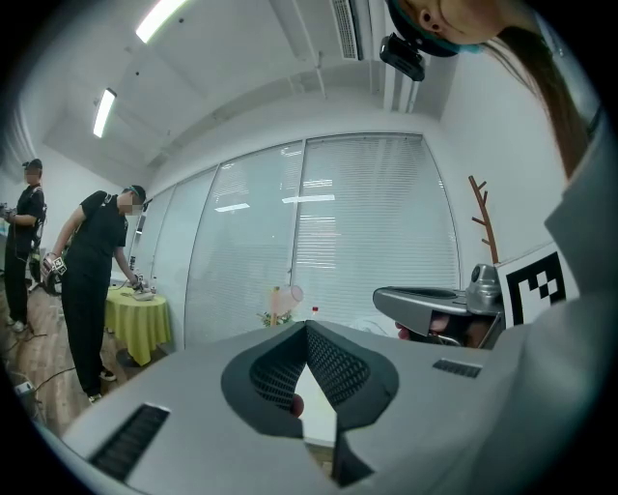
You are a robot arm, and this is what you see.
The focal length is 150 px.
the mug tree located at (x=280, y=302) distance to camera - 0.44 m
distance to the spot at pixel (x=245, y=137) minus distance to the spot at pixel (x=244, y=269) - 0.35 m
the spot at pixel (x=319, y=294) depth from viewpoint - 0.85 m
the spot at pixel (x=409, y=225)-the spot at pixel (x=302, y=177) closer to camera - the spot at pixel (x=409, y=225)
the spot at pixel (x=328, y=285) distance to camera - 0.85 m
